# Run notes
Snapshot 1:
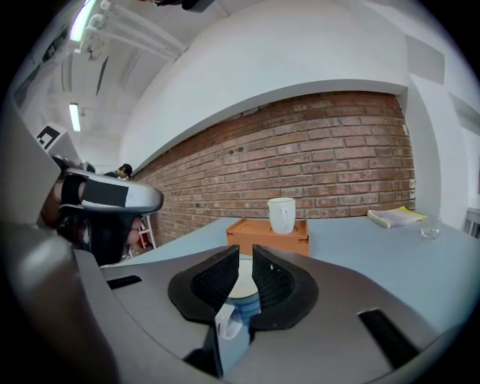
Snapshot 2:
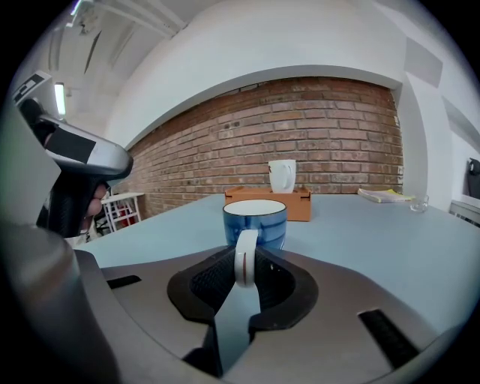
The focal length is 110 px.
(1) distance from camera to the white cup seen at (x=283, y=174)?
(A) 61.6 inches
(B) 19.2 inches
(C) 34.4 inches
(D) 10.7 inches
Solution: (D) 10.7 inches
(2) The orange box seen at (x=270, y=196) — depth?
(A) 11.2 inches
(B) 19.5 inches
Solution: (A) 11.2 inches
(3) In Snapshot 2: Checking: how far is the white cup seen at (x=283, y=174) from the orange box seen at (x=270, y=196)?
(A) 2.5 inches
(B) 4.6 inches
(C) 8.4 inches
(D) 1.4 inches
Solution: (A) 2.5 inches
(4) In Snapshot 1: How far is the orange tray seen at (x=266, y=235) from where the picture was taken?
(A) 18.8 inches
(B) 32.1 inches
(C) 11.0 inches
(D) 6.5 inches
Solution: (C) 11.0 inches
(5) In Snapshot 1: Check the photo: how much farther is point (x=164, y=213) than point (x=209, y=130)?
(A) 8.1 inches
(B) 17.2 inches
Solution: (B) 17.2 inches
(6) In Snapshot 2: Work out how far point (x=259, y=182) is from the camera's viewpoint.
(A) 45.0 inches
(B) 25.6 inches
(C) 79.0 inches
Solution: (B) 25.6 inches
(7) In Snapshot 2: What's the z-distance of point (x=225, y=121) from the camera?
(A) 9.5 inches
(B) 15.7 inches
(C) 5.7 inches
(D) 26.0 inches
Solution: (D) 26.0 inches
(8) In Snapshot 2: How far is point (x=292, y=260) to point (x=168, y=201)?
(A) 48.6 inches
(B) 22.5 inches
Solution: (A) 48.6 inches
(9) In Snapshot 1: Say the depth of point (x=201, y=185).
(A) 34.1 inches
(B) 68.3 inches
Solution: (A) 34.1 inches
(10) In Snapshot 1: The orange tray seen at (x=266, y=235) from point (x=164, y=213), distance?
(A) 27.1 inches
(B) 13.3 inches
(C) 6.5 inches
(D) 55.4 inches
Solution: (D) 55.4 inches
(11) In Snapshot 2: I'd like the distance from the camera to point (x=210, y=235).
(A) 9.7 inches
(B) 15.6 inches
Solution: (A) 9.7 inches
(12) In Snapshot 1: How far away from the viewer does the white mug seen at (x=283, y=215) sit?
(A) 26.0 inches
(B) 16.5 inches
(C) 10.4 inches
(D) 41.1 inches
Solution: (C) 10.4 inches
